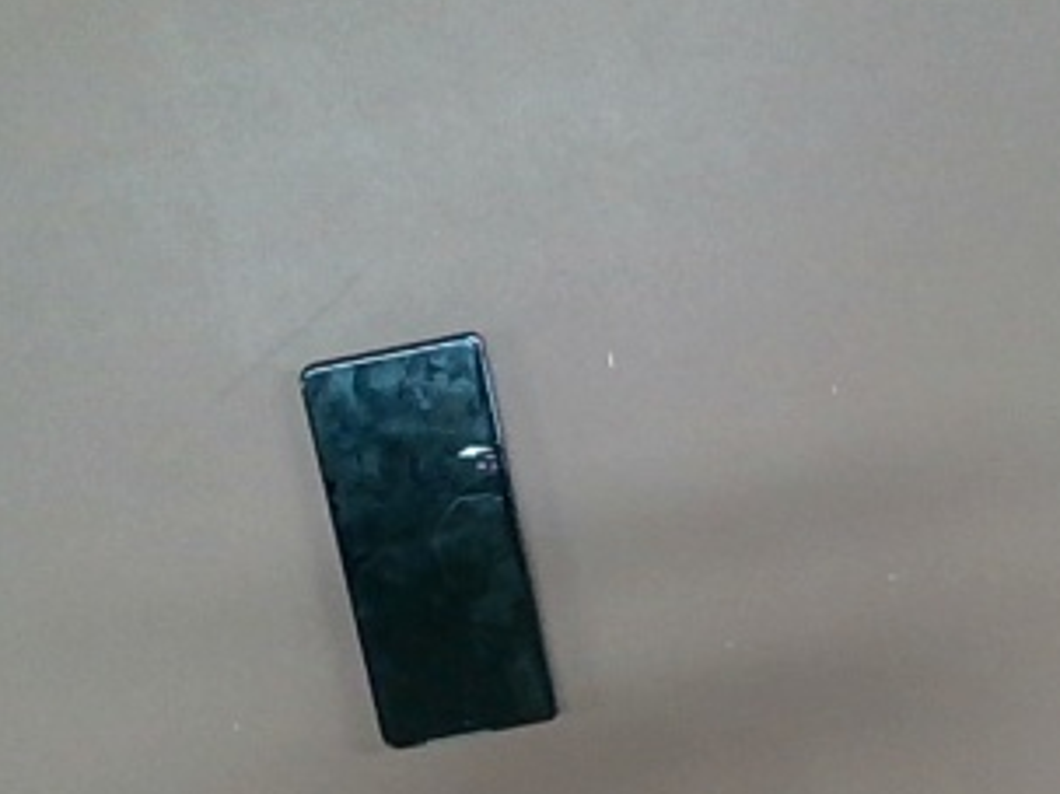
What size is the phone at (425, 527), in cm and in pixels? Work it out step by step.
Real span ~ 15.5 cm
Opposite edges: (389, 351), (468, 732)
Span in the image = sqrt((468 - 389)**2 + (732 - 351)**2) = 389 px
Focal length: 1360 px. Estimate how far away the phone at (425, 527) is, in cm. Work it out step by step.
Distance = focal length * real span / span in the image = 1360 * 15.5 / 389 = 54.2 cm
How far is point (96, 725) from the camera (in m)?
0.549
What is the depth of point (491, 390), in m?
0.532
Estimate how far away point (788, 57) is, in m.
0.514
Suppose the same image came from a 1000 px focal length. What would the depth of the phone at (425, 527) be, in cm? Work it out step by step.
Distance = focal length * real span / span in the image = 1000 * 15.5 / 389 = 39.8 cm
